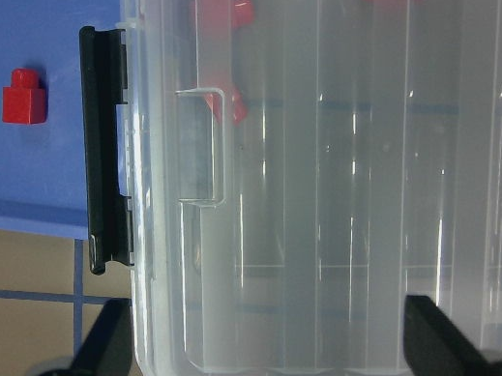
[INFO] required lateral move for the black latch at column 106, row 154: Left
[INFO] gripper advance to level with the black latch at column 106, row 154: 0.165 m
